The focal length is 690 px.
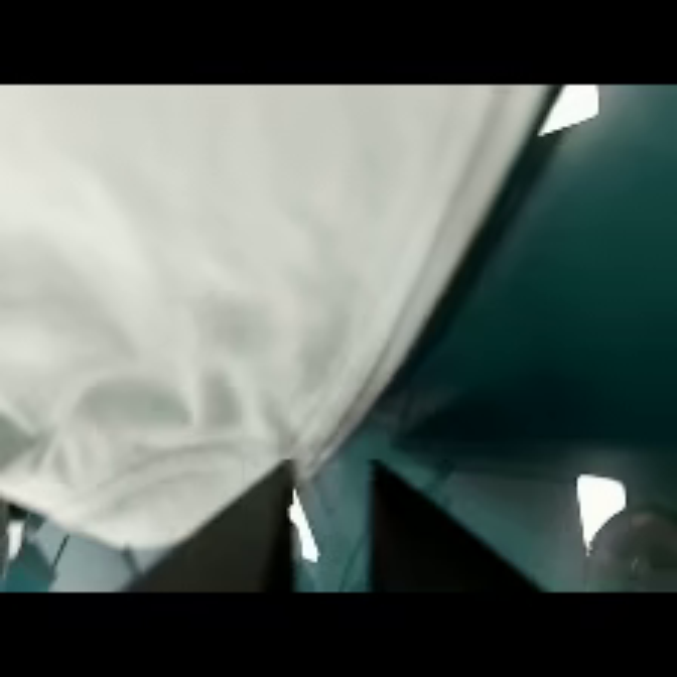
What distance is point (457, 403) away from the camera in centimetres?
14.0

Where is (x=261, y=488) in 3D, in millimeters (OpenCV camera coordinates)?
(-7, 24, 147)

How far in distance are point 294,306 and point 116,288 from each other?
0.058m

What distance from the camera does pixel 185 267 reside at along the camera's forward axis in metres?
0.164

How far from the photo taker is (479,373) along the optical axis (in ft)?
0.439

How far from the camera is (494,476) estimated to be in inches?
5.78

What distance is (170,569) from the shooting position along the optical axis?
11.1cm

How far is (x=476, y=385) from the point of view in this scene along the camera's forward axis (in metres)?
0.136

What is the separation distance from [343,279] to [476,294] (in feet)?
0.089

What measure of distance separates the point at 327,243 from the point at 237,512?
0.056 metres

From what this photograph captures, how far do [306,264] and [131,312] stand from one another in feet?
0.201

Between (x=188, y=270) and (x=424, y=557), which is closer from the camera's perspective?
(x=424, y=557)

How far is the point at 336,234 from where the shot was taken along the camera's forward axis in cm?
13.7

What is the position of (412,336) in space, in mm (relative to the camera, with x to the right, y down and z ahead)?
(23, -8, 136)

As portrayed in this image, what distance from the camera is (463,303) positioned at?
12.9 cm

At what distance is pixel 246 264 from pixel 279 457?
0.173 ft

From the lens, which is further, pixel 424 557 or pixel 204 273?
pixel 204 273

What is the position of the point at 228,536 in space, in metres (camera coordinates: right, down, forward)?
(-0.012, 0.029, 0.123)

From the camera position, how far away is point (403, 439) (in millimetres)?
152
